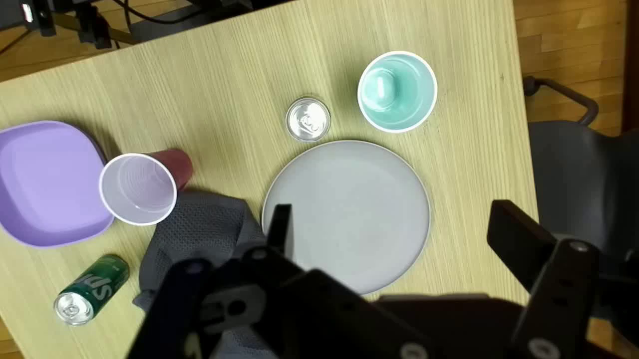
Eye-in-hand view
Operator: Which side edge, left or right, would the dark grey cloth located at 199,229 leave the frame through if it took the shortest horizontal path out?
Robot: Left
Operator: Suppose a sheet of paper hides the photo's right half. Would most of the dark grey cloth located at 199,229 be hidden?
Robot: No
